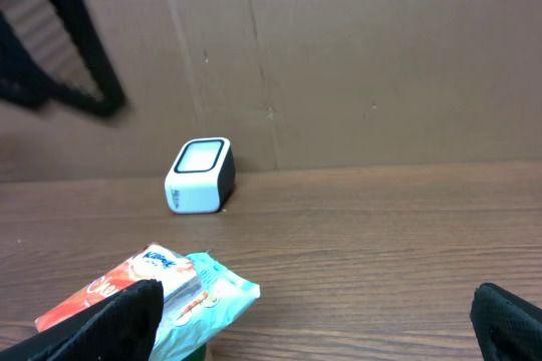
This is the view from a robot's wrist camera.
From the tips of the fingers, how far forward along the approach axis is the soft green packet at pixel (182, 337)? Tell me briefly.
About 5.9 cm along the axis.
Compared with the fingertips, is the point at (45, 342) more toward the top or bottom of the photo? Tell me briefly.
The point at (45, 342) is nearer the bottom of the photo than the fingertips.
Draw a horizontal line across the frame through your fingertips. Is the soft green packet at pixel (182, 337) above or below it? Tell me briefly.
The soft green packet at pixel (182, 337) appears below the fingertips in the frame.
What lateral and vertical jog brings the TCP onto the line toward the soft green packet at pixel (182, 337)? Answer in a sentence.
Move the gripper 7.9 cm to the left and 8.9 cm down.
